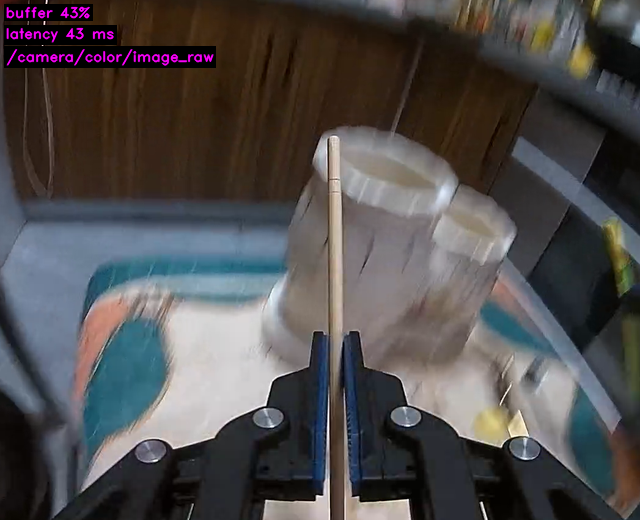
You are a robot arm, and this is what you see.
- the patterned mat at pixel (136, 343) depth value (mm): 250
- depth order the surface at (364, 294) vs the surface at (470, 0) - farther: surface at (470, 0)
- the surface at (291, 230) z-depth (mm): 231
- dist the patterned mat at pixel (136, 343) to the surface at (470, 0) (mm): 1464
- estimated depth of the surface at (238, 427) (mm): 76
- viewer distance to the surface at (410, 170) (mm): 241
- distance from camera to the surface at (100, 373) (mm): 225
